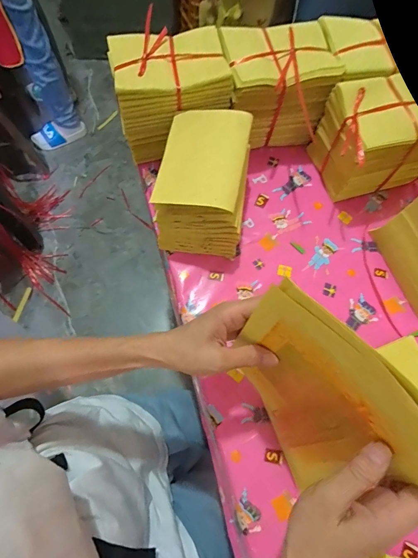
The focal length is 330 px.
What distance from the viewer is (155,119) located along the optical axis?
18.83 inches

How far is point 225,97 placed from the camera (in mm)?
472

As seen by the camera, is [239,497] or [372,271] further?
[372,271]

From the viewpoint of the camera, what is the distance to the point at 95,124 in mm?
1470

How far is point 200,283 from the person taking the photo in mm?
485

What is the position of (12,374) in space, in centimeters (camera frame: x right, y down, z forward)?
(-19.2, 9.3, 31.9)

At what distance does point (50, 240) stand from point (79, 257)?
0.424 ft

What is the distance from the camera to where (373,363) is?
0.206 meters

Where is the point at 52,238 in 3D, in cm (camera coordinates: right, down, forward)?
(-62.1, -16.0, 129.3)

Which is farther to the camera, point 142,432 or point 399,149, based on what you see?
point 142,432

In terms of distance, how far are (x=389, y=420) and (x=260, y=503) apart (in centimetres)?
23.7

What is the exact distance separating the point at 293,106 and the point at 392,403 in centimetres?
44.9

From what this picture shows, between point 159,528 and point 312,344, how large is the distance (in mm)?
422

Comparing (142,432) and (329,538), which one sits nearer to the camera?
(329,538)

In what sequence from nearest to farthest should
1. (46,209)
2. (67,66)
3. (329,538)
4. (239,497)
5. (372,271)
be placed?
(329,538) < (239,497) < (372,271) < (46,209) < (67,66)

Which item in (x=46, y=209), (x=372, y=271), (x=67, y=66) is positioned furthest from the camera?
(x=67, y=66)

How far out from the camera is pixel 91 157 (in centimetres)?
142.9

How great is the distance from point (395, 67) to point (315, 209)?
0.232m

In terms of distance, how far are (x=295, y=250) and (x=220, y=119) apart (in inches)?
8.76

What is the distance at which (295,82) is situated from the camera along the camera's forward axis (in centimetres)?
47.2

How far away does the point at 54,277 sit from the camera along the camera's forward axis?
1227 mm

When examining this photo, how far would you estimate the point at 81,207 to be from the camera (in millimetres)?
1347

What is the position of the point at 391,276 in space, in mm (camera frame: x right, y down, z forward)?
(283, -4, 505)
